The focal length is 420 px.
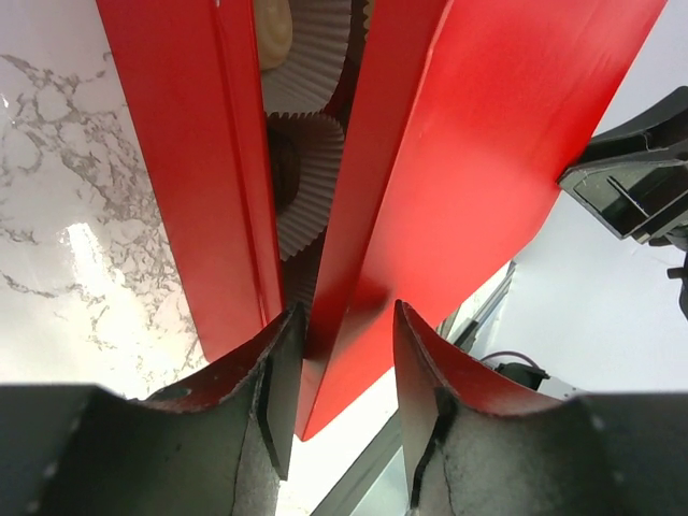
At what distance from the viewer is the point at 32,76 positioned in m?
0.116

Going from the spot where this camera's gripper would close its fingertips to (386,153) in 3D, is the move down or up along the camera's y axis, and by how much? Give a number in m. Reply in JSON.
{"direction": "up", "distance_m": 0.042}

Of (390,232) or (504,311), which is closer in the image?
(390,232)

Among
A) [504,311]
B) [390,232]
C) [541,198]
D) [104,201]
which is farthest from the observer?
[504,311]

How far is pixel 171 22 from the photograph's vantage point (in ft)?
0.338

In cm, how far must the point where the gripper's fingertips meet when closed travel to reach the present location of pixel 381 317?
1.5

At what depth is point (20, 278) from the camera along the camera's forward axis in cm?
13.3

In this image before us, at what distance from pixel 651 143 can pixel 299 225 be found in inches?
10.71

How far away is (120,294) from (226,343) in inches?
1.87

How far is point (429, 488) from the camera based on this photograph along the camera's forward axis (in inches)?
3.13

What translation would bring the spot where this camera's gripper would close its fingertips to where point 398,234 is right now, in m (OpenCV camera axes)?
(0.015, -0.026, -0.028)

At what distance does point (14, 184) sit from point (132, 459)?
0.120 metres

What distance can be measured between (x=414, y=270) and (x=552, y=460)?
11.8cm

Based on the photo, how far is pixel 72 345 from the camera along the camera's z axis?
0.511 feet

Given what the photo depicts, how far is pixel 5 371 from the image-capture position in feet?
0.459

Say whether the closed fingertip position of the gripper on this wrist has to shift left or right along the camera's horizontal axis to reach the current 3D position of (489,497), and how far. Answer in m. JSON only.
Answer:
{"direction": "right", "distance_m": 0.020}

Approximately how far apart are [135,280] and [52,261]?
0.108 ft

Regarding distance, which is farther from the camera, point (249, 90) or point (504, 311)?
point (504, 311)

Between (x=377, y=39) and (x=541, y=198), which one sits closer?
(x=377, y=39)

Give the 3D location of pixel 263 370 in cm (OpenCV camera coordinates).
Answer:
(-1.8, 2.3, 8.8)

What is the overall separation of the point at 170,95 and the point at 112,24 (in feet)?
0.089

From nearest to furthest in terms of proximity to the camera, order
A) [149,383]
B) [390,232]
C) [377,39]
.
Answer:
[377,39] → [390,232] → [149,383]

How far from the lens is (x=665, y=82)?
60.3cm

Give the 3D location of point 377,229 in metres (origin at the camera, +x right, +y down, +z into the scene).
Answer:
(0.007, -0.008, 0.107)

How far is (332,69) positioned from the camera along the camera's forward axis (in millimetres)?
167

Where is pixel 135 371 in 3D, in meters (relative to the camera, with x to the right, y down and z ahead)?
(-0.095, 0.049, 0.185)

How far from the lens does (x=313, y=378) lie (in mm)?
152
